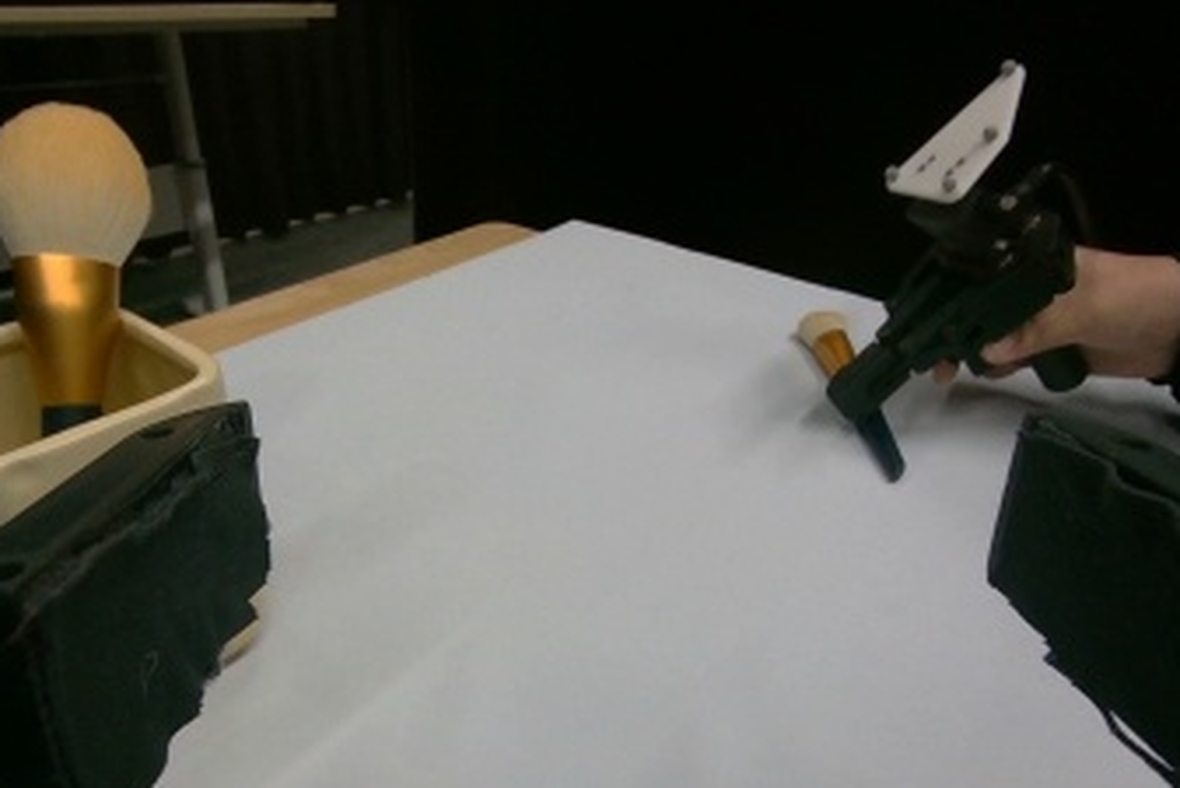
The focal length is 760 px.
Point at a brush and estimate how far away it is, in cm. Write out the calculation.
Pixel: (64, 180)
Edge pixels: (43, 103), (109, 357)
Size in the image = √((109 - 43)² + (357 - 103)²) = 262 px
Real size ≈ 8.0 cm
Distance = focal length × real size / size in the image = 760 × 8.0 / 262 = 23.2 cm
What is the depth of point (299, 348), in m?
0.47
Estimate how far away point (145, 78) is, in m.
1.77
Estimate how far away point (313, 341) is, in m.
0.48
